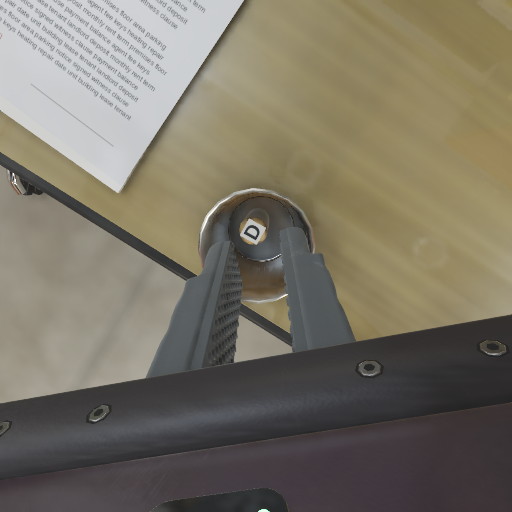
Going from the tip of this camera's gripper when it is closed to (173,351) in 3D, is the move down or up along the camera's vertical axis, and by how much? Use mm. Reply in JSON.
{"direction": "down", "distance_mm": 25}

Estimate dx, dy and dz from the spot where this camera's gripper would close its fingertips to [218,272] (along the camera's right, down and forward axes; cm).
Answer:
(-1.7, 0.6, -3.7)

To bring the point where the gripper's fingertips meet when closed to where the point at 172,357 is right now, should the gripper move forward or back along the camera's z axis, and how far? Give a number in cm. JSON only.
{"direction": "back", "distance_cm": 8.5}

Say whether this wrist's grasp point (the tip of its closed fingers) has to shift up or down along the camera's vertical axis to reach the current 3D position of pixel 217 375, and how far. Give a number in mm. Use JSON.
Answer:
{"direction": "down", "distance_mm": 22}

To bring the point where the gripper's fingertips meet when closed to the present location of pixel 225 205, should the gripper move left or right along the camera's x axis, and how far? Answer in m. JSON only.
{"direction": "left", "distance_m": 0.021}

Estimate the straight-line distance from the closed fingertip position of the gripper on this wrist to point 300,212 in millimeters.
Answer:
48

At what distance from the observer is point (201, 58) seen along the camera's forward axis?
0.885 feet

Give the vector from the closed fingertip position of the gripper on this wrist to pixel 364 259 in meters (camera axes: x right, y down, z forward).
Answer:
(0.083, 0.002, 0.113)

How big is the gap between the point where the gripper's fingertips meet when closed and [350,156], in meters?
0.140

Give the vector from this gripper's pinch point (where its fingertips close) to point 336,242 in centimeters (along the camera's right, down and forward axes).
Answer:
(6.1, -1.1, 11.2)

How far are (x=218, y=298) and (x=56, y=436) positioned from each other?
0.068 metres

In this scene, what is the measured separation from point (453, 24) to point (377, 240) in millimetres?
156

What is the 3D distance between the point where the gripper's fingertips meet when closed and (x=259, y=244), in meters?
0.114

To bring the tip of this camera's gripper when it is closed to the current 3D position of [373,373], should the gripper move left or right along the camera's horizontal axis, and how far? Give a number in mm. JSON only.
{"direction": "right", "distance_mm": 18}

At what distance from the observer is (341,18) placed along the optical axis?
263 mm

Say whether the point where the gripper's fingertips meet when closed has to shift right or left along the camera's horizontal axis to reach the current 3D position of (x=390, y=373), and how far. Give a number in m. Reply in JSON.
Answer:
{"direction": "right", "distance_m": 0.021}

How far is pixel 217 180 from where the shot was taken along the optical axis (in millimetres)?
292

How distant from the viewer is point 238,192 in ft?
0.716

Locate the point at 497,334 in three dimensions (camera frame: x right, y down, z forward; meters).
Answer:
(0.043, 0.014, 0.067)

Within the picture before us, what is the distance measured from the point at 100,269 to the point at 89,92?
89.5 centimetres
